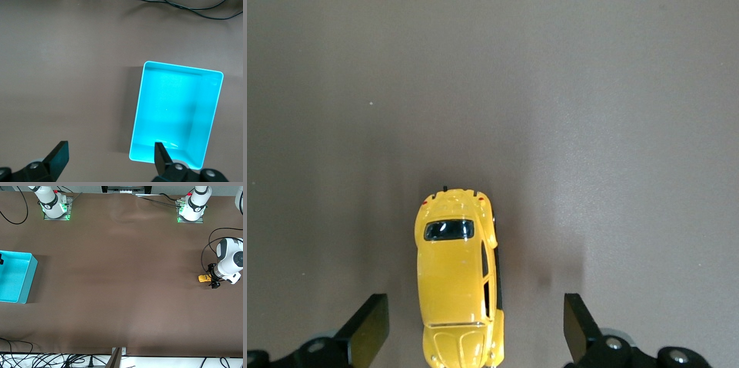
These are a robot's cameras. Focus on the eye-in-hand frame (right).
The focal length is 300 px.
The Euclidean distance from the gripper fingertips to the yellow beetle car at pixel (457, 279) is 23mm.
